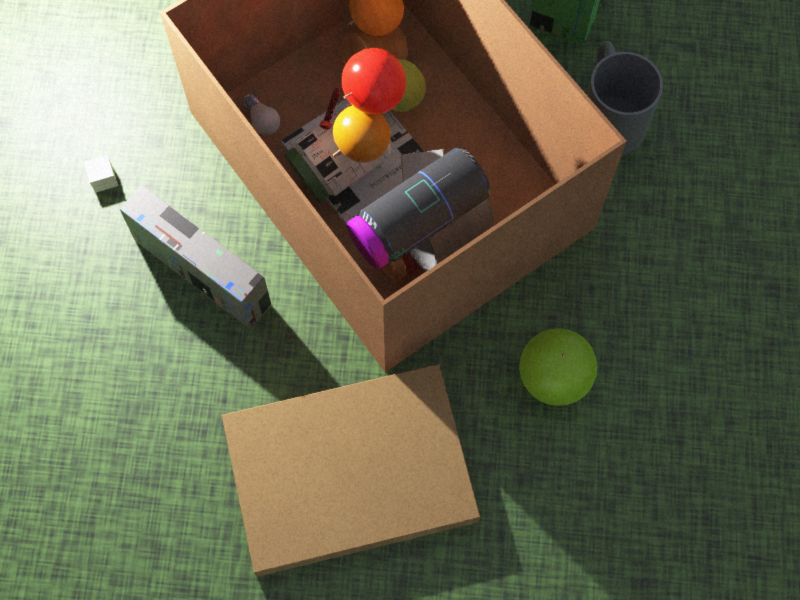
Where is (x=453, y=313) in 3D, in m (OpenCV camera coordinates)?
(0.059, 0.015, 1.429)

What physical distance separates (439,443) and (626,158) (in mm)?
420

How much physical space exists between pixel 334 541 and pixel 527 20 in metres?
0.685

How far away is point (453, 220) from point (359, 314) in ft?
0.473

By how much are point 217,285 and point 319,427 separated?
18.8 cm

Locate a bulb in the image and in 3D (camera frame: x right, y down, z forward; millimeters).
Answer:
(262, 116), at (-160, -214, 1520)

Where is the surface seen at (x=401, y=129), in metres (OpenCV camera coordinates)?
(0.002, -0.201, 1.539)

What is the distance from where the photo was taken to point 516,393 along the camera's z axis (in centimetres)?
144.4

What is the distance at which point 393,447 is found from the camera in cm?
139.2

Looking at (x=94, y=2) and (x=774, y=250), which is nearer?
(x=774, y=250)

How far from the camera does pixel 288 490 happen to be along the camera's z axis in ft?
4.514

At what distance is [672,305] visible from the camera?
1480 millimetres

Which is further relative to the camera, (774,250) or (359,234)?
(774,250)

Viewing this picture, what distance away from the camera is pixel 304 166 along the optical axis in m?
1.445

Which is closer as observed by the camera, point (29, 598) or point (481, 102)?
point (29, 598)

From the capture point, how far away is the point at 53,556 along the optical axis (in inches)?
54.34

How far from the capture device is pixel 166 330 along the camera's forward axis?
1468 millimetres

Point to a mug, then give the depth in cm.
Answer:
(625, 92), 155.2 cm

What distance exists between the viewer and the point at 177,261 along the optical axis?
1.437m
